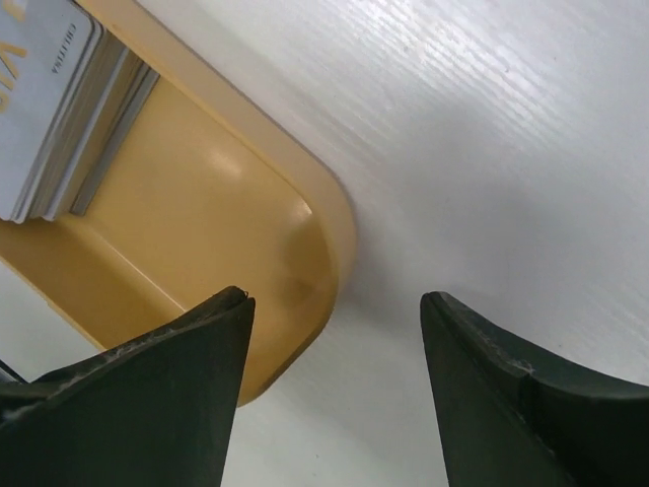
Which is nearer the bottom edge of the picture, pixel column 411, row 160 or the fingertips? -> The fingertips
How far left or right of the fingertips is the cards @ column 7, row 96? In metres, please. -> Left 0.116 metres
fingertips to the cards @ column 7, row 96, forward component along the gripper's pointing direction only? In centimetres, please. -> 5.5 centimetres
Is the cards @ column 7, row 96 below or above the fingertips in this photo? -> Above
